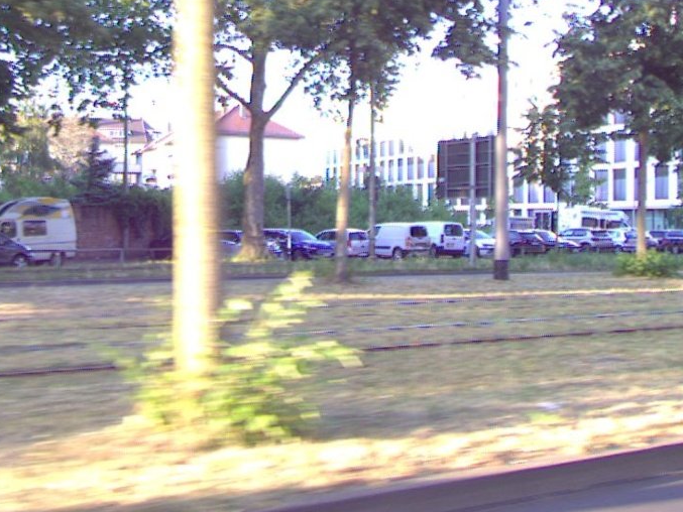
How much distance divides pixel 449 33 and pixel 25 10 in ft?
31.5

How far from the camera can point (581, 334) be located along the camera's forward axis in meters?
12.7

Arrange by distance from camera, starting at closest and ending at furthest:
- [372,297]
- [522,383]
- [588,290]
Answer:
[522,383], [372,297], [588,290]

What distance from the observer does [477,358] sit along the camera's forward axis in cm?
1051

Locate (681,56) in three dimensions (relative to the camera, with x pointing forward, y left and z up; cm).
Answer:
(2582, -822, 476)

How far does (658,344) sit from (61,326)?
7.08 m

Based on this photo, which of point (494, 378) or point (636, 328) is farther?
point (636, 328)

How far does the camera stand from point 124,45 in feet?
102

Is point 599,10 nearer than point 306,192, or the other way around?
point 599,10

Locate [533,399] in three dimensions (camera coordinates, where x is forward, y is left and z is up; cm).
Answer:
(764, -136, -100)

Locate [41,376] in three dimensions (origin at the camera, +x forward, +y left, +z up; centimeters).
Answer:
(834, 258, -100)

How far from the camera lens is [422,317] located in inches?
557

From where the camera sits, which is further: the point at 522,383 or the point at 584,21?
the point at 584,21

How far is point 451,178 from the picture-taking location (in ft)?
122

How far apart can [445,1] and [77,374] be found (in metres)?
15.2

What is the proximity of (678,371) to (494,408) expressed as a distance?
11.1ft

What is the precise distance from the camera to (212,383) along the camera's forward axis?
18.6 ft

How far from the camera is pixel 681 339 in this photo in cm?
1301

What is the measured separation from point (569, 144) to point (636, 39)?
1477cm

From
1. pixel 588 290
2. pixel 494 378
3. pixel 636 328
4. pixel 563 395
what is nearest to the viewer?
pixel 563 395

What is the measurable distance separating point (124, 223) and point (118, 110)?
754cm

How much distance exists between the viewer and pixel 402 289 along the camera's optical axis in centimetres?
1983

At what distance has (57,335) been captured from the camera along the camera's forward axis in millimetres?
10792
